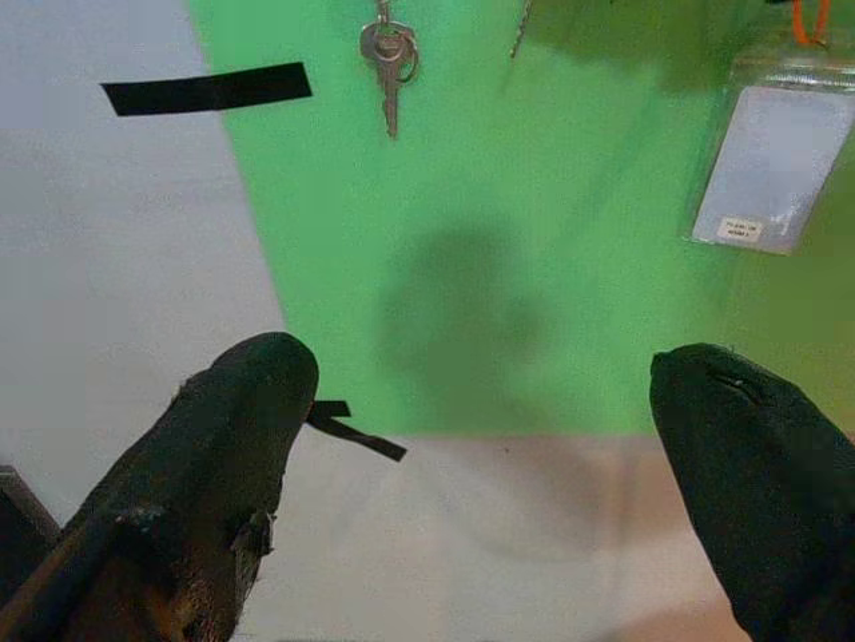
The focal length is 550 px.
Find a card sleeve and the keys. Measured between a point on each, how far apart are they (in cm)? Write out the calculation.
Card sleeve: at (772, 162), depth ≈ 26.2 cm
Keys: at (389, 56), depth ≈ 25.4 cm
Gap in the image plane ≈ 19.1 cm
Depth gap = 26.2 - 25.4 = 0.8 cm
Total distance = √(gap in the image plane² + depth gap²) = √(19.1² + 0.8²) = 19.1 cm
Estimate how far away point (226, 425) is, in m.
0.069
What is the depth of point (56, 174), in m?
0.303
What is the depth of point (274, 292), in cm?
34.0
